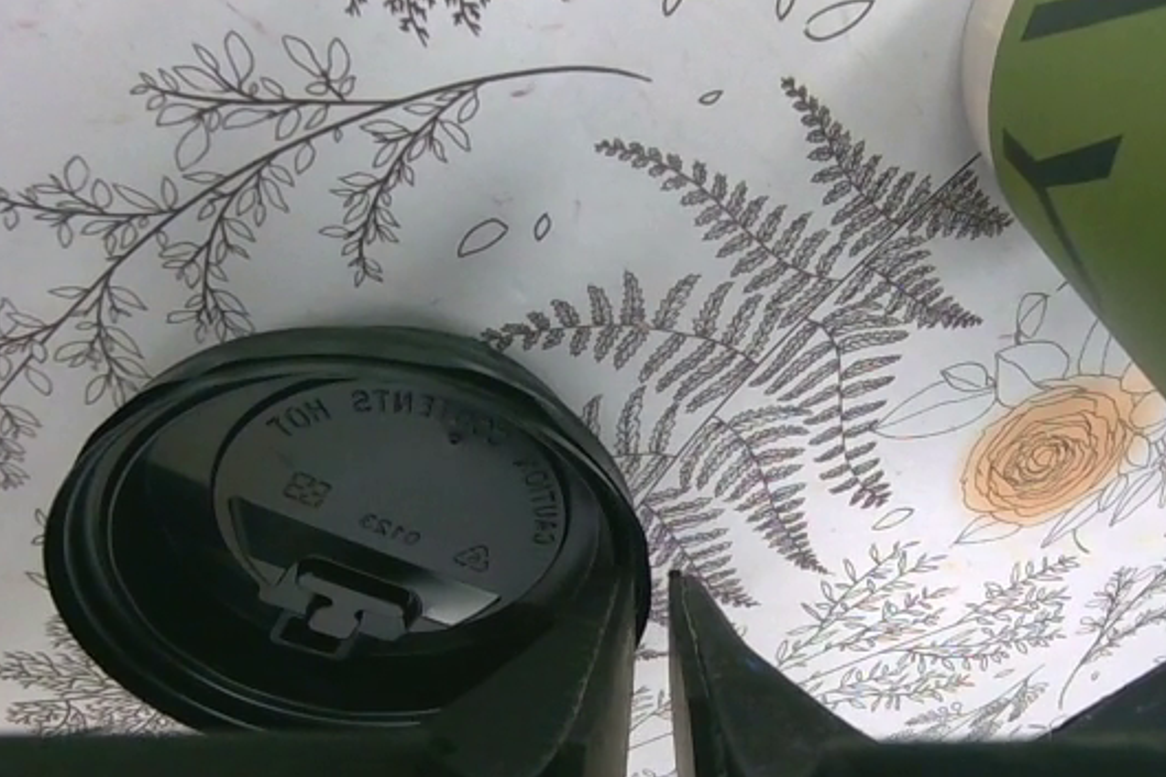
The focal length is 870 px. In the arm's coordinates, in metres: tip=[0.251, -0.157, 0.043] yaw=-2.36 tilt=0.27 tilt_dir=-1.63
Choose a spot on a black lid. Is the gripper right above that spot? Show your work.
Black lid: pixel (320, 527)
Going straight down, the gripper lands at: (640, 551)
Error right in the image ≈ -0.057 m
Error up in the image ≈ 0.004 m
Image right, in the arm's axes = (cos(yaw), sin(yaw)) = (cos(-2.36), sin(-2.36)) = (-0.710, -0.704)
Image up, in the arm's axes = (-sin(yaw), cos(yaw)) = (0.704, -0.710)
Move = error right × image right + error up × image up = -0.057 × (-0.710, -0.704) + 0.004 × (0.704, -0.710) = (0.043, 0.037) m
Goal = tip + move = (0.251, -0.157) + (0.043, 0.037) = (0.294, -0.120) m
Distance to move = √(0.043² + 0.037²) = 0.057 m
Lined up (within 0.02 m)? 0.057 ≥ 0.02, so no
